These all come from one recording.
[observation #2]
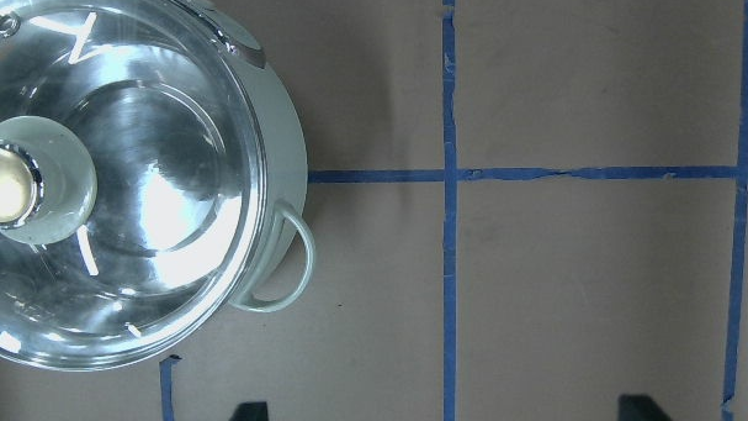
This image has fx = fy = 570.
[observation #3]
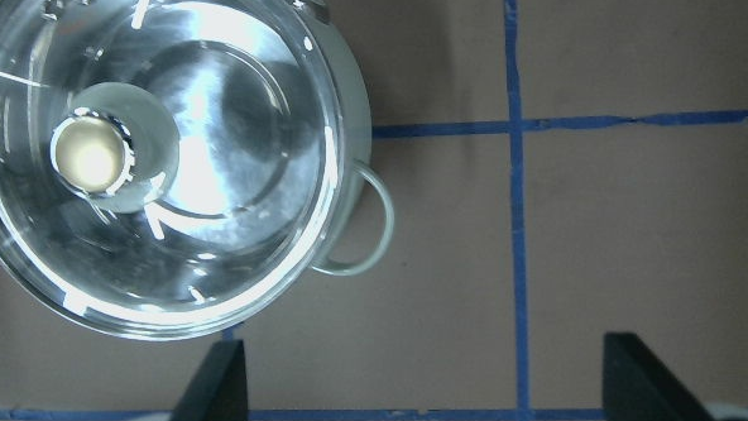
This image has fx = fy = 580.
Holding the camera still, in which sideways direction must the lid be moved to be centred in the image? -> right
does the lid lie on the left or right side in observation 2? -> left
